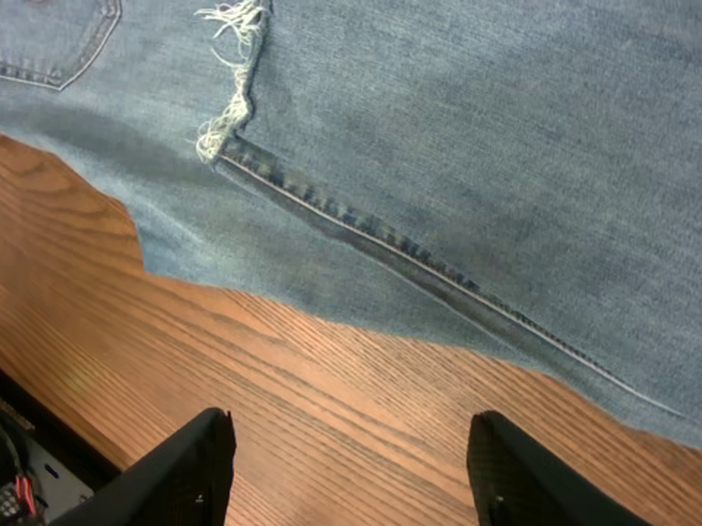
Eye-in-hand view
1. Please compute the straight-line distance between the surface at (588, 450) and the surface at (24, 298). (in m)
0.418
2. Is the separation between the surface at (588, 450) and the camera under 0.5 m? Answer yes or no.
yes
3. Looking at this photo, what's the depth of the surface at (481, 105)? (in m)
0.224
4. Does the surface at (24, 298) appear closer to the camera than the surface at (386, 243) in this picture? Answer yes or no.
no
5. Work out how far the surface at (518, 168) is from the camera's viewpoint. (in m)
0.226
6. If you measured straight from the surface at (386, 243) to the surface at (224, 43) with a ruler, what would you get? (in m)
0.143
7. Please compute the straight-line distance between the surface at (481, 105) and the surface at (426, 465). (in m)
0.208
